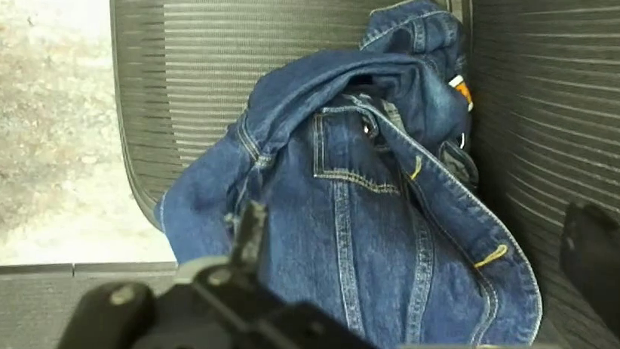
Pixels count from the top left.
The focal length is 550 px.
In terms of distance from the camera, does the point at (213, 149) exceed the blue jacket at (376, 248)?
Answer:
yep
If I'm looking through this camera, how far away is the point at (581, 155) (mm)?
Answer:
463 millimeters from the camera.
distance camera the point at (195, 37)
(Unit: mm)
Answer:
Close to 709 millimeters.
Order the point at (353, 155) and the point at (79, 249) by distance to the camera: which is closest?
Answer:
The point at (353, 155) is in front.
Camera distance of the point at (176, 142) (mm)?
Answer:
I'd say 748 millimeters.
